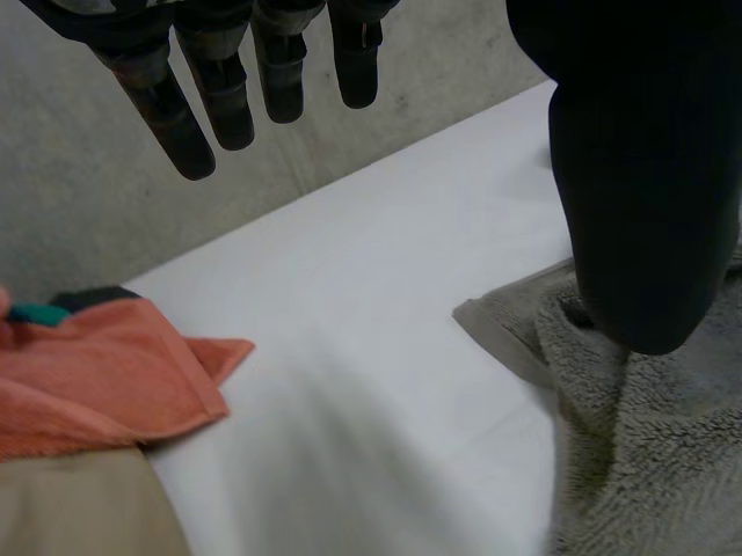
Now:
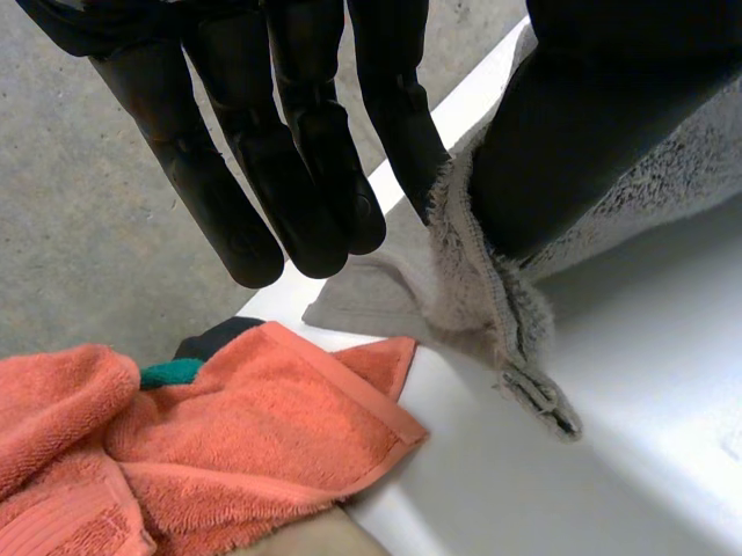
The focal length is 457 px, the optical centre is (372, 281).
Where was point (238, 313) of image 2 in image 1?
[122, 284]
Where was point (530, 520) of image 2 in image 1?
[269, 482]
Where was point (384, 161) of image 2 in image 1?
[299, 198]
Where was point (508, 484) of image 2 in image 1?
[266, 457]
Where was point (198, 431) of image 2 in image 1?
[45, 363]
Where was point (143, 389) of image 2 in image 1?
[7, 320]
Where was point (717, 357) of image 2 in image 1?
[424, 405]
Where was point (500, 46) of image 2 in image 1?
[424, 142]
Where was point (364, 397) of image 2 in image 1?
[194, 376]
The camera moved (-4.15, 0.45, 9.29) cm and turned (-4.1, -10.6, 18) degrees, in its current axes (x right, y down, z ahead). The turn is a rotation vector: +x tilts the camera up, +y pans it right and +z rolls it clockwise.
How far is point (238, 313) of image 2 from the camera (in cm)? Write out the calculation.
Match in image 1: (122, 284)
Lens distortion: small
With the camera's turn undone = (122, 284) rotated by (4.1, 10.6, -18) degrees = (229, 311)
Parallax in x = 229 - 238 = -9 px, too small to triangulate
Depth: about 58.2 cm
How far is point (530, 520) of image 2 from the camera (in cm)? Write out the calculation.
Match in image 1: (269, 482)
Lens distortion: small
With the camera's turn undone = (269, 482) rotated by (4.1, 10.6, -18) degrees = (415, 450)
Parallax in x = 415 - 530 = -115 px
Pixels from centre = 415 - 372 = 43 px
Depth = (focal length * move right - pixels from centre * move ahead) / parallax = (457 * (-4.15) - 43 * 9.29) / (-115) = (-1896.55 - 399.47) / (-115) = -2296.02 / (-115) = 20.0 cm
